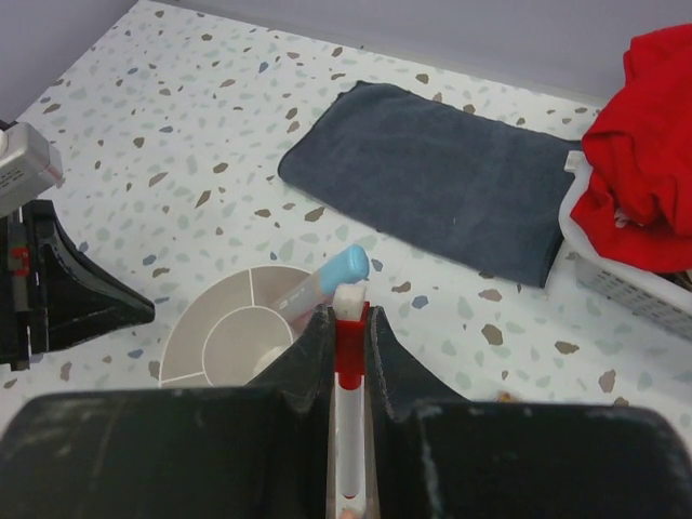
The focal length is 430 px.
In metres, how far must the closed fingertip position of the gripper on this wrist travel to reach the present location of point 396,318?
0.252

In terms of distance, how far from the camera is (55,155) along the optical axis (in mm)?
242

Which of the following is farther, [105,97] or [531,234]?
[105,97]

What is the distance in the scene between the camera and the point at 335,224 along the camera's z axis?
449 millimetres

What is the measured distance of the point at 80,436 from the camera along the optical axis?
1.27 inches

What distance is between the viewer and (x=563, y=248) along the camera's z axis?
40.4 centimetres

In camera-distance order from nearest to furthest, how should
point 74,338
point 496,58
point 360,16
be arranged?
point 74,338 < point 496,58 < point 360,16

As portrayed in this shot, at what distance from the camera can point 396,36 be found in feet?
1.829

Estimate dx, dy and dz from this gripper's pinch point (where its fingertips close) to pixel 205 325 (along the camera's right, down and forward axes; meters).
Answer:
(-0.115, 0.029, 0.184)

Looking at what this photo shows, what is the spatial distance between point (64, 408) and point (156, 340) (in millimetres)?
425

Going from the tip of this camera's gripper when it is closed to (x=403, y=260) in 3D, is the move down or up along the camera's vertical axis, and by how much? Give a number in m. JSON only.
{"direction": "up", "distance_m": 0.024}

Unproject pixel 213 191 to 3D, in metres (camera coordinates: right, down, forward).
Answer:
(-0.163, -0.085, 0.490)

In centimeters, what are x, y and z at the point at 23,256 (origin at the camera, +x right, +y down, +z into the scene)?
(-19.7, -0.5, 25.0)

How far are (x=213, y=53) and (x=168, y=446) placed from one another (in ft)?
2.224

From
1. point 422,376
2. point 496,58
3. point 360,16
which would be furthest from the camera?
point 360,16

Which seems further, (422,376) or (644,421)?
(422,376)

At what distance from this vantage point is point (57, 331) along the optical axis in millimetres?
304

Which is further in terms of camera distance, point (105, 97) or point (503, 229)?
point (105, 97)

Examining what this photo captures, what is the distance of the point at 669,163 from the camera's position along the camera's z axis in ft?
0.982

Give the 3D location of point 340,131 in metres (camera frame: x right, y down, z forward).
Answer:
(-0.017, -0.155, 0.488)

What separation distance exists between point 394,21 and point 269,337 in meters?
0.455

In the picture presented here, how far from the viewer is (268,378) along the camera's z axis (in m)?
0.085

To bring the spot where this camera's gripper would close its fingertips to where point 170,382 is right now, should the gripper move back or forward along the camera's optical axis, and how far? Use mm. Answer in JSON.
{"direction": "forward", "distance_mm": 151}

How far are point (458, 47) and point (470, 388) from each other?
413 millimetres

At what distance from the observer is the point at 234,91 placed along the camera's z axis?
1.839ft

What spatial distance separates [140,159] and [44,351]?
1.022 feet

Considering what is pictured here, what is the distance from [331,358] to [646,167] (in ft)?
0.997
